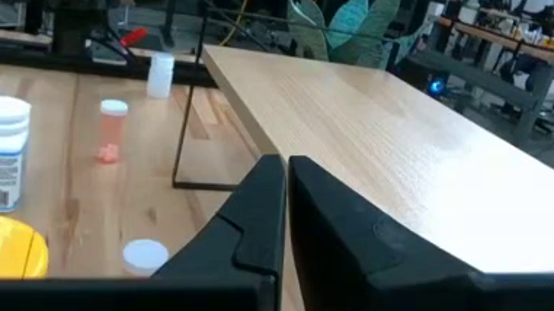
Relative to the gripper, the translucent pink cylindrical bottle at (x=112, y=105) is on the left.
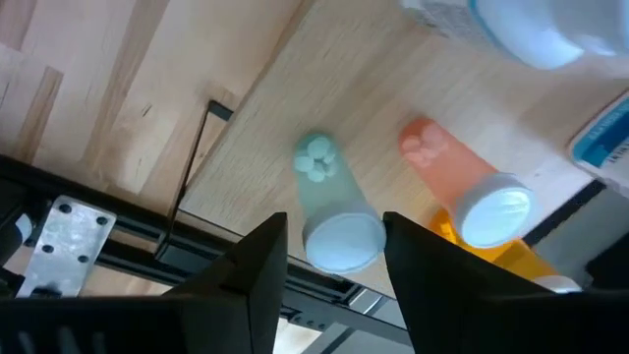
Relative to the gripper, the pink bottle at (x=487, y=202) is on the right.
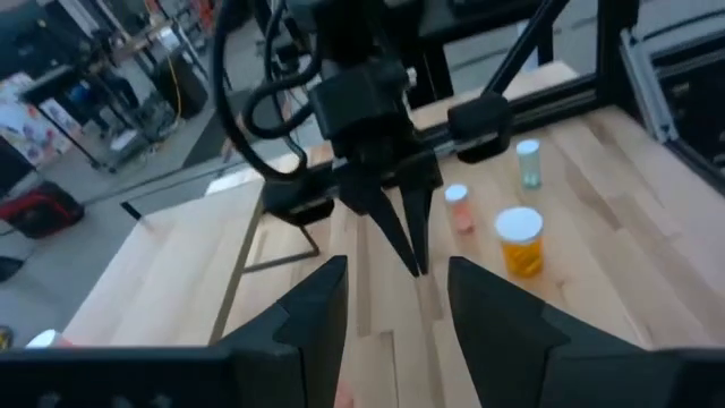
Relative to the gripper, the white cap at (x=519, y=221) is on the right.
